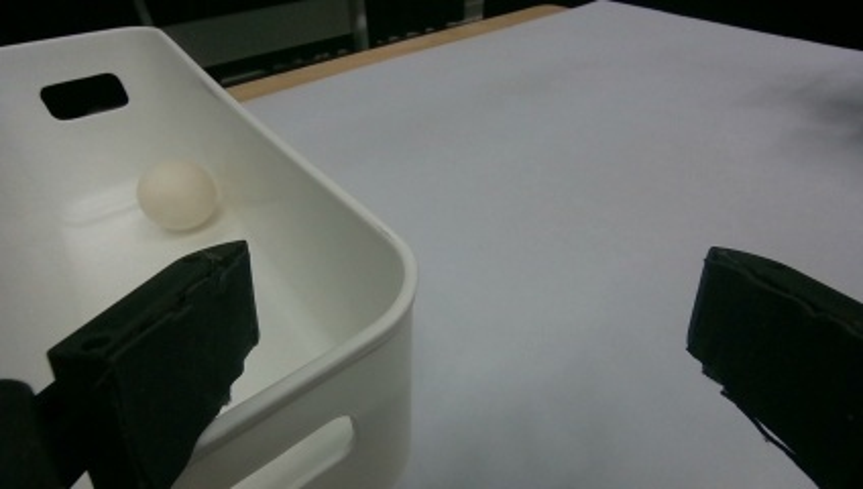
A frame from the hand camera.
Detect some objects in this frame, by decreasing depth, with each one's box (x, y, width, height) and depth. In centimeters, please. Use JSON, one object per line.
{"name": "white ball", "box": [136, 161, 82, 69], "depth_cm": 25.1}
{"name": "white plastic bin", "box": [0, 29, 417, 460], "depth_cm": 8.6}

